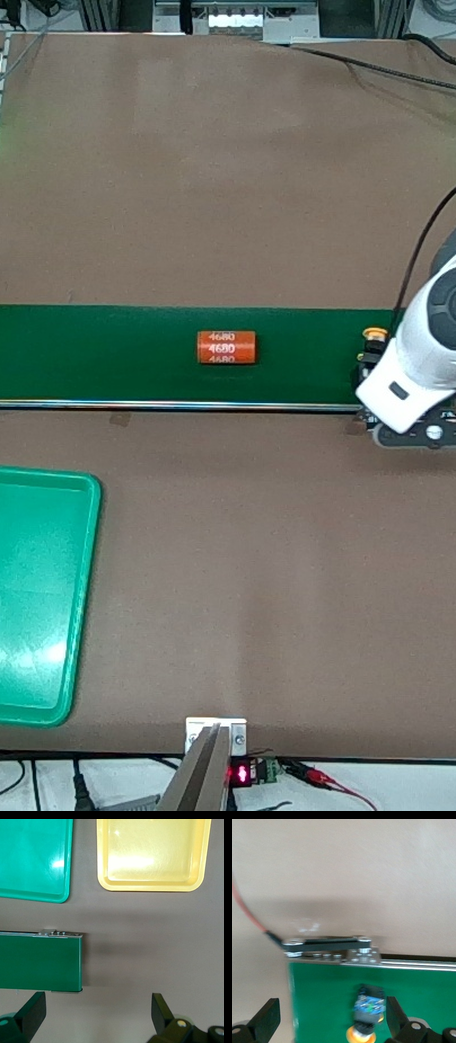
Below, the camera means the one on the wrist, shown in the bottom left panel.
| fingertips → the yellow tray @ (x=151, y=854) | 406 mm |
